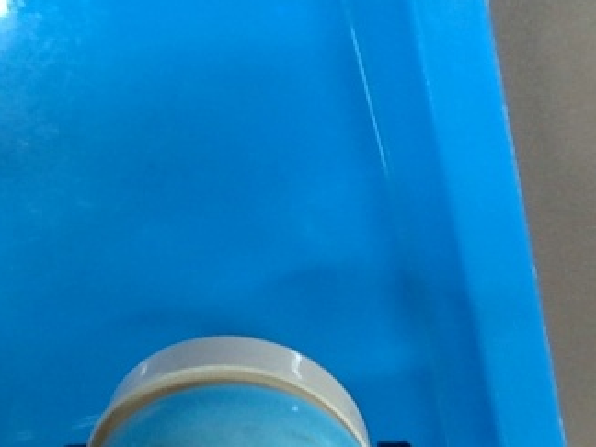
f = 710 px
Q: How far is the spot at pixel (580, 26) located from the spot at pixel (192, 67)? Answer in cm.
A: 9.1 centimetres
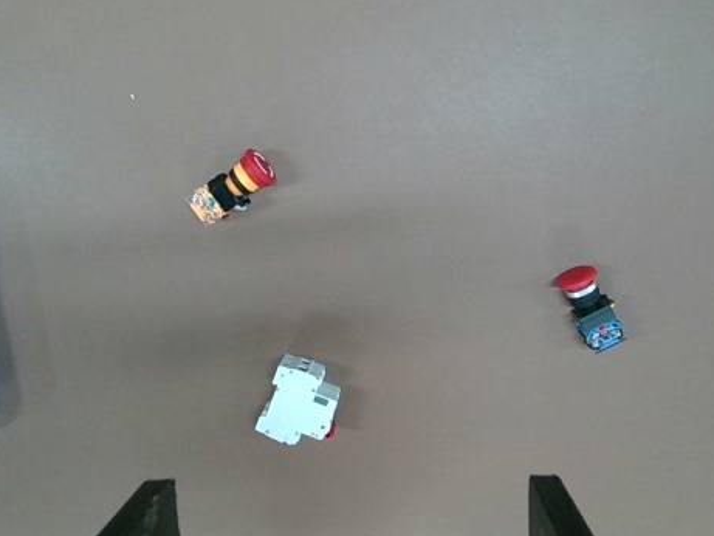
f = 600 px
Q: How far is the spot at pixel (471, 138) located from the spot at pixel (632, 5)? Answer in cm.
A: 18.3 centimetres
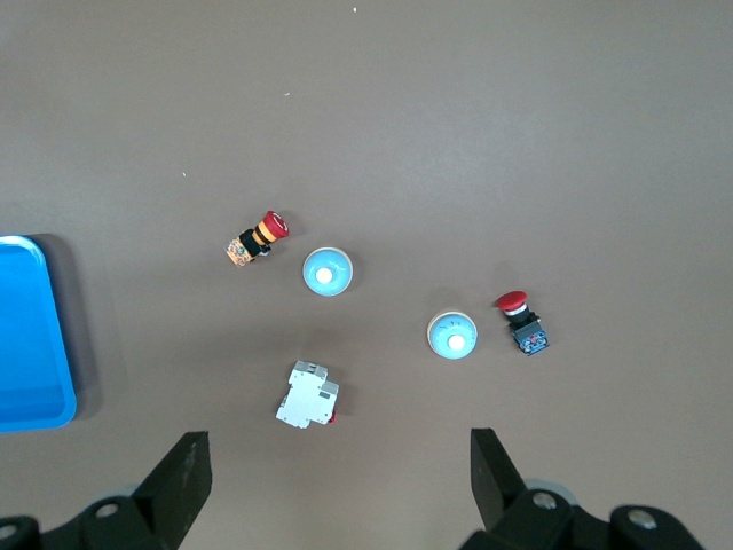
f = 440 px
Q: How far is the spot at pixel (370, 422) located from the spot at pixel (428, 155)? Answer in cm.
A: 36.8 centimetres
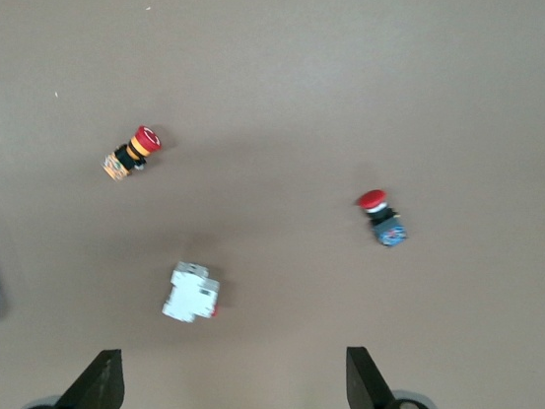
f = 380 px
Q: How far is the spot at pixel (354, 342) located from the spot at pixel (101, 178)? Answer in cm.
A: 46.2 centimetres
